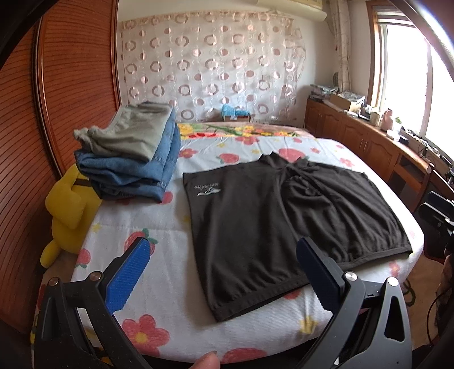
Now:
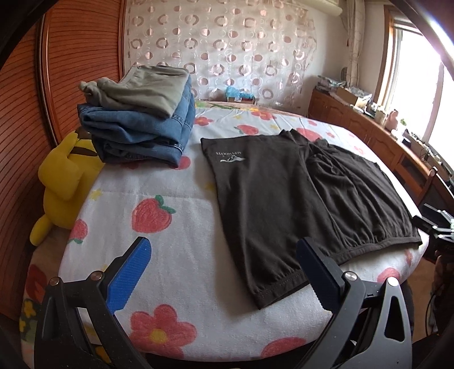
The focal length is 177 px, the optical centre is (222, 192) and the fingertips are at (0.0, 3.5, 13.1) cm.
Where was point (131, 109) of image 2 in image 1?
[118, 156]
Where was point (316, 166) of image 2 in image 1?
[289, 190]
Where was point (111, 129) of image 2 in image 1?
[103, 174]
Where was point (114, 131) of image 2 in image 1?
[105, 175]
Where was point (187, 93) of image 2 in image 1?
[170, 130]
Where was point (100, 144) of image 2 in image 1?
[96, 184]
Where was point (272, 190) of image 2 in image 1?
[242, 218]
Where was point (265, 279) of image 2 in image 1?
[224, 298]
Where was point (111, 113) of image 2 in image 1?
[101, 161]
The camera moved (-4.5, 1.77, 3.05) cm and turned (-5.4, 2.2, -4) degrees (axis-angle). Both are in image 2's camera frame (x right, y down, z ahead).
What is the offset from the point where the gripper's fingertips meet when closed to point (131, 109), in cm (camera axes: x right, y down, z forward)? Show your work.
In image 1: (118, 156)
Lens distortion: too large to triangulate
Estimated depth ≈ 17.9 cm
Right of the camera ≈ -11.2 cm
Down from the camera ≈ -10.2 cm
Offset = (right, down, depth) − fingertips = (-11.2, -10.2, 17.9) − (0.0, 3.5, 13.1) = (-11.2, -13.7, 4.8) cm
Would closing now pinch that exact spot? no
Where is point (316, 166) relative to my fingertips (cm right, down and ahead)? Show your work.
In image 1: (289, 190)
Lens distortion: too large to triangulate
Estimated depth ≈ 23.9 cm
Right of the camera ≈ 14.2 cm
Down from the camera ≈ -3.9 cm
Offset = (right, down, depth) − fingertips = (14.2, -3.9, 23.9) − (0.0, 3.5, 13.1) = (14.2, -7.4, 10.8) cm
Would closing now pinch that exact spot? no
